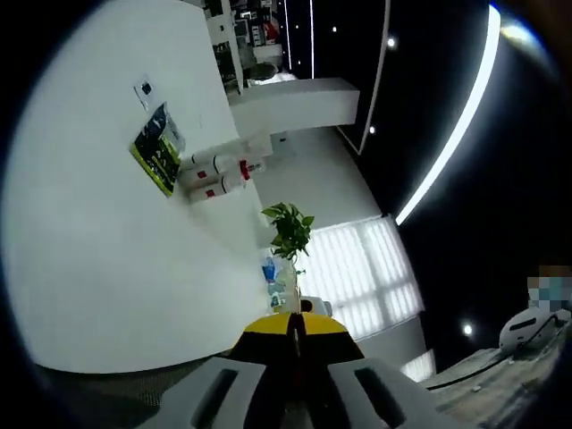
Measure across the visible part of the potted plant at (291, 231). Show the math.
Real size ≈ 32.6 cm
Endpoints: (285, 204), (297, 251)
Apparent size = √((297 − 285)² + (251 − 204)²) = 49 px
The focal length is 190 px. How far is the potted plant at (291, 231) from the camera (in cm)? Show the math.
Depth = focal length × real size ÷ apparent size = 190 × 32.6 ÷ 49 = 126.4 cm
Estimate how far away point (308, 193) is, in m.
2.99
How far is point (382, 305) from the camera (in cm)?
226.9
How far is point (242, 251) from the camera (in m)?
0.69
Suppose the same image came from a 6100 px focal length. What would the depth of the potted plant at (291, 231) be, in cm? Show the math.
Depth = focal length × real size ÷ apparent size = 6100 × 32.6 ÷ 49 = 4058.4 cm
